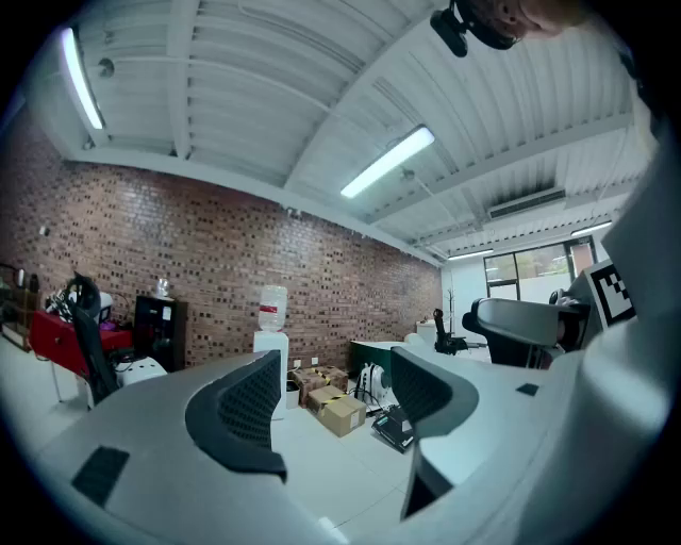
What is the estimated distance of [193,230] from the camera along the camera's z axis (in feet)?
4.581

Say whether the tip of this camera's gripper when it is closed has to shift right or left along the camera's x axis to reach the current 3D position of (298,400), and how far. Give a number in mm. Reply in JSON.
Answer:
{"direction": "left", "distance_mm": 414}

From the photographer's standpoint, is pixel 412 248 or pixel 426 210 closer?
pixel 426 210

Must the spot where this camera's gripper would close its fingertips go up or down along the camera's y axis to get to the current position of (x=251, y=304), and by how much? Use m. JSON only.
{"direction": "down", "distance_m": 0.359}

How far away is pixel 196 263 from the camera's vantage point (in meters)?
1.393

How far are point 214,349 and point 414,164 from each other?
3190 mm

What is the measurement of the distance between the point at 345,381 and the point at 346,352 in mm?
582

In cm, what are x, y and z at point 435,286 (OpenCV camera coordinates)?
(301.8, 54.9, 441.6)

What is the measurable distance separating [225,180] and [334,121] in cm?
148.8

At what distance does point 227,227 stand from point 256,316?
3.604ft

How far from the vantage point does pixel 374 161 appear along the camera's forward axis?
1.371 m

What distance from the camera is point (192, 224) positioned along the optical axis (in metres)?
1.392

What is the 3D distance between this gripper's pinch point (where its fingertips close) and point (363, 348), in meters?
2.202

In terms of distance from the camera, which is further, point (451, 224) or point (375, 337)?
point (451, 224)

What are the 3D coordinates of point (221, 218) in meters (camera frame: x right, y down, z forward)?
(-1.339, -0.586, 1.595)

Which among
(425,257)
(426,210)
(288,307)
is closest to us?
(288,307)

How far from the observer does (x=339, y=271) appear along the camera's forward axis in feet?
8.031

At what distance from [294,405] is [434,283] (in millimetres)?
4683

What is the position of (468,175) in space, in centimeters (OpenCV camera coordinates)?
(168.7, -120.1, 152.7)

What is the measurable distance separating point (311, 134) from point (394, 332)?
346.1cm

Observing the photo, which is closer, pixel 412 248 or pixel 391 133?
pixel 391 133

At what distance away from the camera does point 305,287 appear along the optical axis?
2.098 metres

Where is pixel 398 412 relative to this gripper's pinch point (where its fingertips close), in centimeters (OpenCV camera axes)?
(58.0, 131.5, 105.4)

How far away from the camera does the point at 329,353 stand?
2127 mm

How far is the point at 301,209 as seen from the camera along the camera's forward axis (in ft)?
7.294

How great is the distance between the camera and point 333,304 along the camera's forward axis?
2.300 metres

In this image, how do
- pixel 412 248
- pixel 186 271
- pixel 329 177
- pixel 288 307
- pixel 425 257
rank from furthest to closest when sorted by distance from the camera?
pixel 425 257 > pixel 412 248 > pixel 329 177 > pixel 288 307 > pixel 186 271
